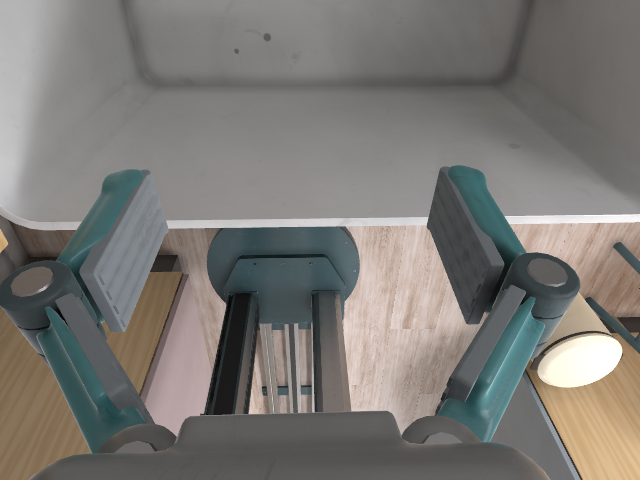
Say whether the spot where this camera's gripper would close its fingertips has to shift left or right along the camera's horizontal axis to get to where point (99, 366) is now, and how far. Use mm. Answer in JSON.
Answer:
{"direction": "left", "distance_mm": 34}

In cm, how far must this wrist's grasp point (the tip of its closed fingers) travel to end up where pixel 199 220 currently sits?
22.1

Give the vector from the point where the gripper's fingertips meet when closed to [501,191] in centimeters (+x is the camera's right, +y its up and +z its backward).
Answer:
(17.0, 3.2, -23.8)

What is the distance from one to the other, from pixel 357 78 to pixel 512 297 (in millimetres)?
538

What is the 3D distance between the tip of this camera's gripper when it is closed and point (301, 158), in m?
0.290

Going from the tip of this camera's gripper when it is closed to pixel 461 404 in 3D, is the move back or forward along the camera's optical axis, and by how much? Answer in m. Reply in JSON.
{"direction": "back", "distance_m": 0.057}

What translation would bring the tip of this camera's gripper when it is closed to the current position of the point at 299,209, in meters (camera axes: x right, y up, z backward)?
(-0.010, 0.014, -0.214)

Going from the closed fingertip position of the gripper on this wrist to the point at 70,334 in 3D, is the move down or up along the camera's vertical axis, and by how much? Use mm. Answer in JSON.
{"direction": "down", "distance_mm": 31}

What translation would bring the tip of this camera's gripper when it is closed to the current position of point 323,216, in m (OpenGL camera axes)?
(0.010, 0.007, -0.206)

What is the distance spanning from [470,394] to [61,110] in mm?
448

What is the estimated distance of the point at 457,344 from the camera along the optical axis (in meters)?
1.770

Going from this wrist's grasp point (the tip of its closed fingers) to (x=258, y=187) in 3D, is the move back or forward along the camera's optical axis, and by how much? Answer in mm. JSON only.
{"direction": "forward", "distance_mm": 239}

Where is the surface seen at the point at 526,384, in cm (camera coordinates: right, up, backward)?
(71.8, -50.2, -144.3)

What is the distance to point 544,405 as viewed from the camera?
1.368 metres

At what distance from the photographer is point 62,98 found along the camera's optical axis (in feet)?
1.307

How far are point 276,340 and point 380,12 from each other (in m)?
1.406

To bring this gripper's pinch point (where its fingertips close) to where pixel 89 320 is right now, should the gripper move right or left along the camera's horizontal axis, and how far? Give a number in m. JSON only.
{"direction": "left", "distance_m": 0.041}

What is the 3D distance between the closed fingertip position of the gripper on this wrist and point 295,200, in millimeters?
225

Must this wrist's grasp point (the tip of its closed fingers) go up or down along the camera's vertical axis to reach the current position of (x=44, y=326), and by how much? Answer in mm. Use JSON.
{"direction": "down", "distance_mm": 31}

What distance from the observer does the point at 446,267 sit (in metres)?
0.126
